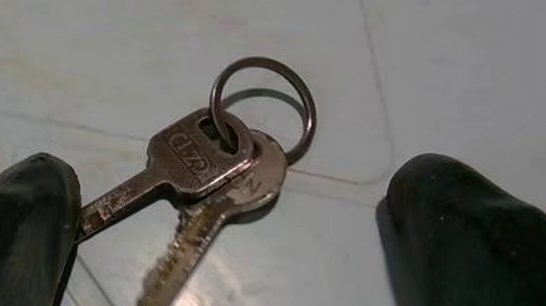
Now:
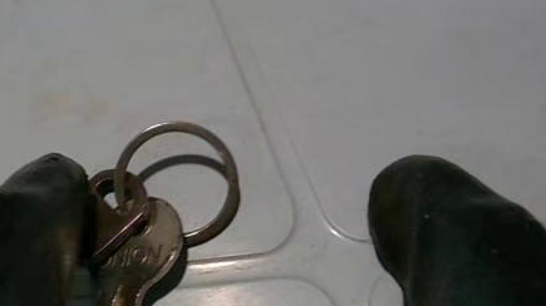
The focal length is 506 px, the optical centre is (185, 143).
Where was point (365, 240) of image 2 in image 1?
hidden
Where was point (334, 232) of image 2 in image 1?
hidden
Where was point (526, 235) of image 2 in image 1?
on the gripper
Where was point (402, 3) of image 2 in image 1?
[527, 20]
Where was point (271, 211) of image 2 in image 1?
[372, 152]
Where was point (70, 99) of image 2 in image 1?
[208, 7]
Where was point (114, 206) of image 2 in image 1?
moved
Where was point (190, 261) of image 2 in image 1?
[291, 170]
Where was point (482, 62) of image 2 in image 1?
out of view
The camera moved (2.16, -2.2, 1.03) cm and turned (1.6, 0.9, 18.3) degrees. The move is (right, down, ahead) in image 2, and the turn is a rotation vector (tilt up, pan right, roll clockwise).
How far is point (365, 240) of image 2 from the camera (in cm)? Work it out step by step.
Same point in image 1: hidden, so can't triangulate
Depth by eye ~ 9.9 cm
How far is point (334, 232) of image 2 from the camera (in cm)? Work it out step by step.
Same point in image 1: hidden, so can't triangulate
Depth by eye ~ 10.0 cm
